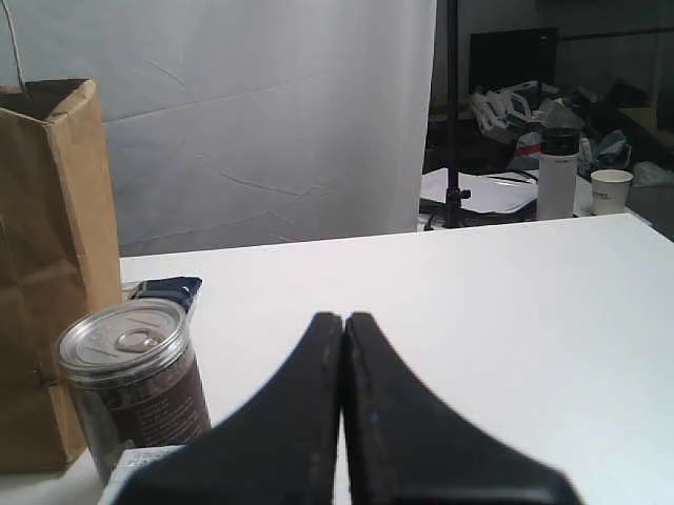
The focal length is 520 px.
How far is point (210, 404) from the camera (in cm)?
42.9
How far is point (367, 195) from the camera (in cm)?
105.1
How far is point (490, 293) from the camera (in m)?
0.548
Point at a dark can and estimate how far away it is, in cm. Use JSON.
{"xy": [132, 385], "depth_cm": 27.4}
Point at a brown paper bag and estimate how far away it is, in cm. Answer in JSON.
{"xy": [51, 264], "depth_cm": 35.9}
